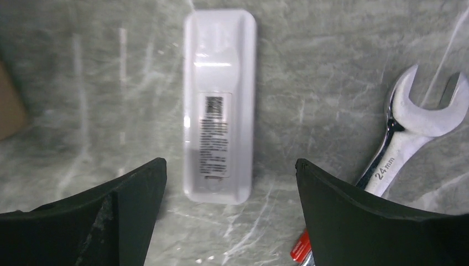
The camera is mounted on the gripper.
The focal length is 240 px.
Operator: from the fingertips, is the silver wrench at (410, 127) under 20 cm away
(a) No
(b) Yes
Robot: b
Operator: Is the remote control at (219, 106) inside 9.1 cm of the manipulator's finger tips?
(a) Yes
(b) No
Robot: a
